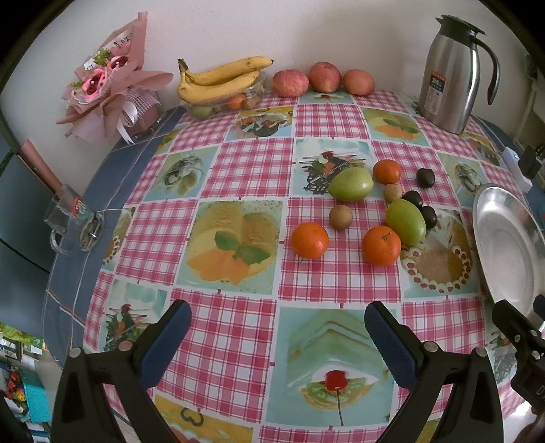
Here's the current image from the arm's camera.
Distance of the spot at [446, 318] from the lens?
Approximately 15.3 cm

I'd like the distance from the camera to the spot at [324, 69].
Approximately 33.4 cm

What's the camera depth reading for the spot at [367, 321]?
Approximately 10.0 cm

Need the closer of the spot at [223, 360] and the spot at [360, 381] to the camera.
The spot at [360, 381]

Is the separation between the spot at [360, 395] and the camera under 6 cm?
Nope

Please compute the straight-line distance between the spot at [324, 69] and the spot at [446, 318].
Approximately 49.2 cm

